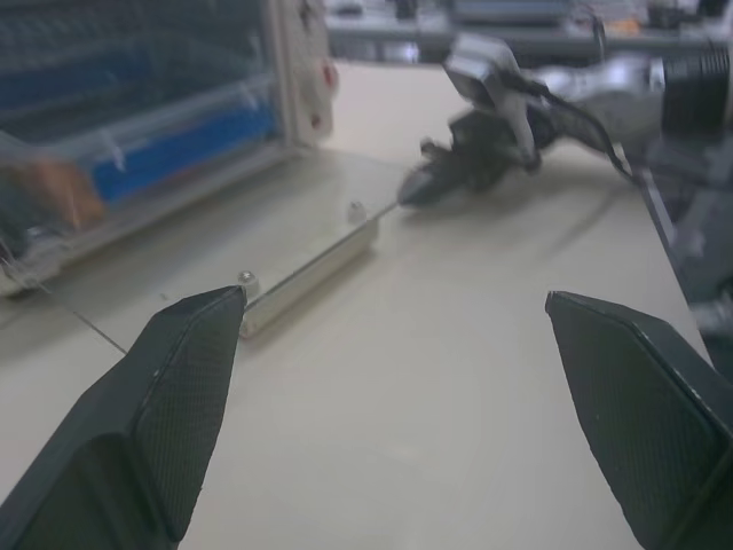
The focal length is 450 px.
Judging by depth only, is the surface at (x=195, y=449) nearer to the viewer than the surface at (x=485, y=270)? Return a boolean.
Answer:
True
Q: distance between the surface at (x=210, y=178) and the surface at (x=605, y=442)?
Answer:
12.5 inches or so.
I wonder if the surface at (x=430, y=257) is further away from the camera than the surface at (x=605, y=442). Return a boolean.
Answer:
True
